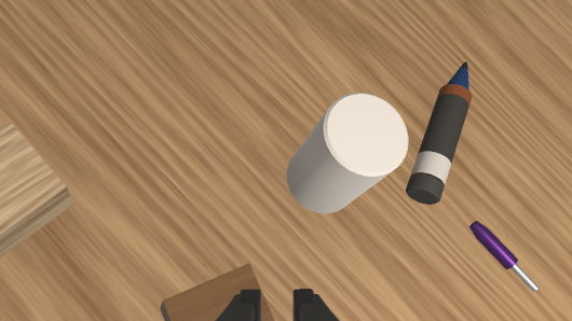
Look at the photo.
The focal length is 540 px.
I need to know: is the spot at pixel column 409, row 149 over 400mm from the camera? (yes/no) No
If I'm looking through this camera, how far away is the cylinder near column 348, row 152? Around 213mm
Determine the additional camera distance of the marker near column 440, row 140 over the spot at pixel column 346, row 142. Around 66mm
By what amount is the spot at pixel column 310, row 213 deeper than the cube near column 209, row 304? Around 62mm
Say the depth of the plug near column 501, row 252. Around 278mm
